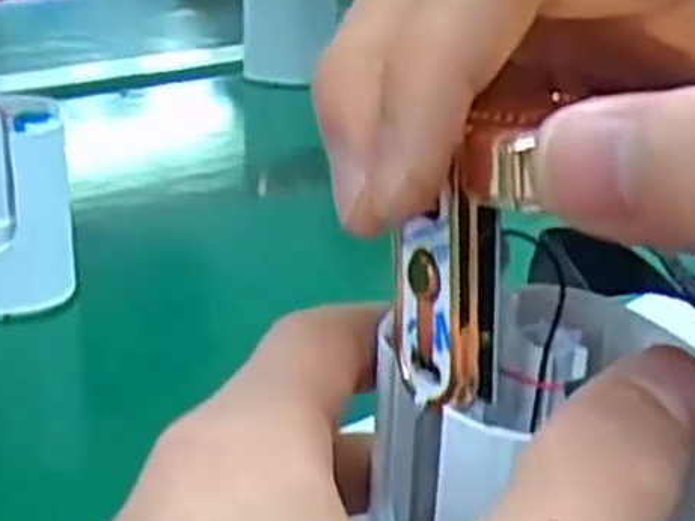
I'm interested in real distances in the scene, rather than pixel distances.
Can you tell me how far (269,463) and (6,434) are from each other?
0.276 meters

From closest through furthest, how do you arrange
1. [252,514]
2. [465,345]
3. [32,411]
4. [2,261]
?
[252,514]
[465,345]
[2,261]
[32,411]

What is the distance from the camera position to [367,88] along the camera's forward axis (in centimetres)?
17.0

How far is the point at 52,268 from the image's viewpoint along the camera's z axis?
35.8 cm

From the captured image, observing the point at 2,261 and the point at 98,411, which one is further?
the point at 98,411

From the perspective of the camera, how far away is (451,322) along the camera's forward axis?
0.171 m

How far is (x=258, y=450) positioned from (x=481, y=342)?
0.045 meters

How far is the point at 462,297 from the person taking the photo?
171 millimetres

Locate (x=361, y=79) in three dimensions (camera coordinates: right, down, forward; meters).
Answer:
(0.002, -0.029, 0.170)

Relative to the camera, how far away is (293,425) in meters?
0.155

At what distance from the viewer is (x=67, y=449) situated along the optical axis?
40.1 cm

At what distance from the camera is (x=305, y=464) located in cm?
14.9

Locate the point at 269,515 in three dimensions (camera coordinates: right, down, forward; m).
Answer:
(-0.010, 0.032, 0.134)

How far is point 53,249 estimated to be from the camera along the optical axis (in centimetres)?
35.7

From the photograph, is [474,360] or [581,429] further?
[474,360]

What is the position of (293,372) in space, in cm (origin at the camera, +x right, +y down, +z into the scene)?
(-0.9, 1.9, 17.8)

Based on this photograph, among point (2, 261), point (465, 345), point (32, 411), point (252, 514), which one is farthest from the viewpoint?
point (32, 411)

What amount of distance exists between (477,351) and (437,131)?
0.039 meters

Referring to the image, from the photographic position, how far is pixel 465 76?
0.153m

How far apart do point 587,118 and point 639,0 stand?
0.026 m

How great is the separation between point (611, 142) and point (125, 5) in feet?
2.836

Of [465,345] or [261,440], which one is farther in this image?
[465,345]
